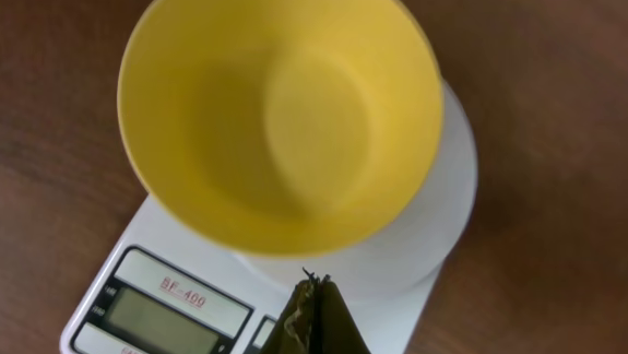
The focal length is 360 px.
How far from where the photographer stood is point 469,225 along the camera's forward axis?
0.725 ft

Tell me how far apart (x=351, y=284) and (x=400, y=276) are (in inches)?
0.98

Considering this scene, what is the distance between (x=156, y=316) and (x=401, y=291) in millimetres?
119

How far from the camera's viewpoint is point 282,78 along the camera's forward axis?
0.17 m

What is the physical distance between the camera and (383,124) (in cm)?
17.4

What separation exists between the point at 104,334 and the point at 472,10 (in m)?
0.30

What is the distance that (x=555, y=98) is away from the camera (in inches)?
9.73

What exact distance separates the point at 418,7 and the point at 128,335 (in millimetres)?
263

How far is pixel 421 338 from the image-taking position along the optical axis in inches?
8.08

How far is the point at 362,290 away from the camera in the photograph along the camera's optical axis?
0.556 ft

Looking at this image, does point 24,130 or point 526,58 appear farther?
point 526,58

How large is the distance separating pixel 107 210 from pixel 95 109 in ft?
0.19

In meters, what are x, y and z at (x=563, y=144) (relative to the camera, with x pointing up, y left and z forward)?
(0.023, -0.175, 0.242)

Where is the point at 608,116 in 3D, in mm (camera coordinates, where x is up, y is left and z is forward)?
(45, -217, 252)

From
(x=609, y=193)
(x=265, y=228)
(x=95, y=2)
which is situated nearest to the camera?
(x=265, y=228)

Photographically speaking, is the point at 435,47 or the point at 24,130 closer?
the point at 24,130

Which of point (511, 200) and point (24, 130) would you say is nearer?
point (24, 130)

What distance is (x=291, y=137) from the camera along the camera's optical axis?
0.560 ft

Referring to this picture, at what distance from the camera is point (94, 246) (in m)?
0.19

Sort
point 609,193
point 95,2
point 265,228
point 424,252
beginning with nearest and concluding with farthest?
point 265,228
point 424,252
point 95,2
point 609,193

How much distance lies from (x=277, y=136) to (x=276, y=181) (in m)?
0.02

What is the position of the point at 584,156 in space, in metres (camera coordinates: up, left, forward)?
(0.014, -0.191, 0.243)

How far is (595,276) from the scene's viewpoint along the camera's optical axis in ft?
0.75
